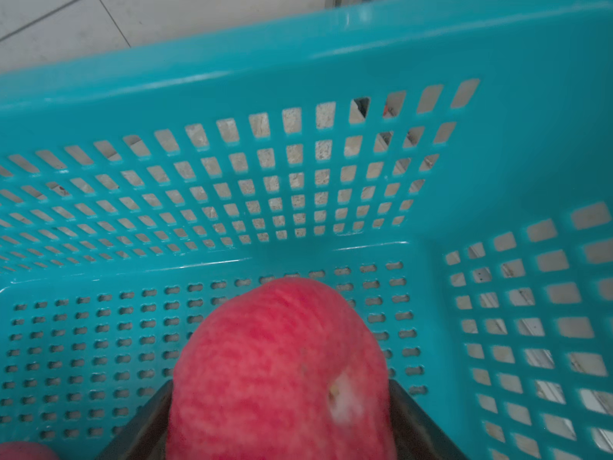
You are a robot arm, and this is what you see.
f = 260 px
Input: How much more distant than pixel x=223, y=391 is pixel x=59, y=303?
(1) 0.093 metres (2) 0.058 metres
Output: 1
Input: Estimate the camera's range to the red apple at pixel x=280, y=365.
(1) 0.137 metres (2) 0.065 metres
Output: 2
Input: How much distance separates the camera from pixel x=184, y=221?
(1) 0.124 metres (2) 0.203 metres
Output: 1
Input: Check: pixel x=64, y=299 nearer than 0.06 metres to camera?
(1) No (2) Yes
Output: 1
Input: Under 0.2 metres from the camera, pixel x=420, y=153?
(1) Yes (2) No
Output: 1
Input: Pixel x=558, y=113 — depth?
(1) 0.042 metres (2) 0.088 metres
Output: 2
